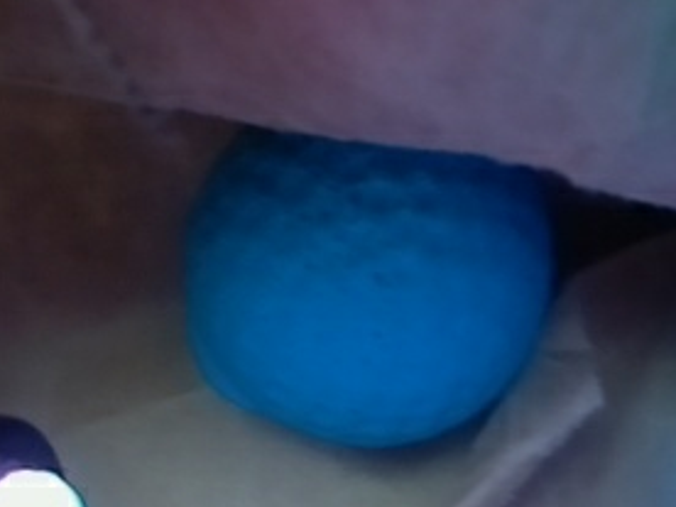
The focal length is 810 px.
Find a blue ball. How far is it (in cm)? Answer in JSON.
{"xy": [366, 282], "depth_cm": 8.3}
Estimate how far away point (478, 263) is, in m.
0.085
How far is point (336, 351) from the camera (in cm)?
8.4
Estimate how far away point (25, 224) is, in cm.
10.6
